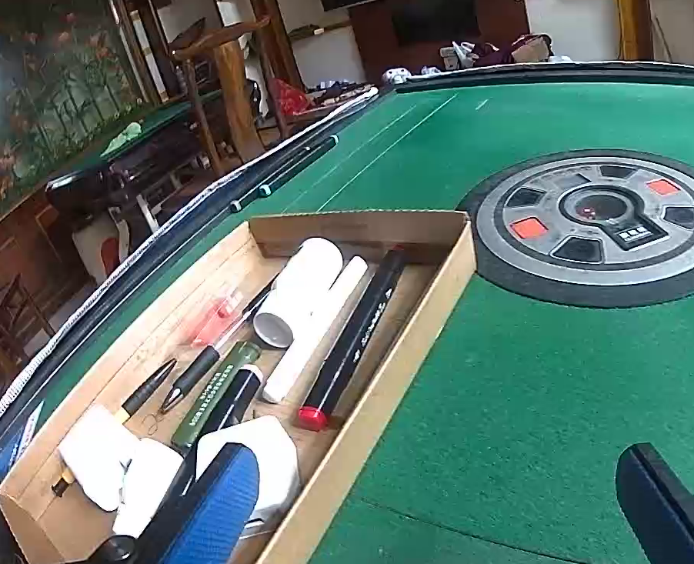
1. Order the point at <502, 367> and the green bench at <595, 411> by distance to the camera: which is closest? Reply in plain English.
Checking the point at <502, 367> against the green bench at <595, 411>, the one with less depth is the green bench at <595, 411>.
2. Which of the two, the point at <440, 410> or the cardboard tray at <318, 488>, is further from the camera? Reply in plain English.
For the point at <440, 410> versus the cardboard tray at <318, 488>, the deeper object is the point at <440, 410>.
3. Measure the straight-line distance from the green bench at <595, 411> to the cardboard tray at <318, 488>. No need to be exact. Reply in plain English.
The cardboard tray at <318, 488> lies at a distance from the green bench at <595, 411> of about 5 inches.
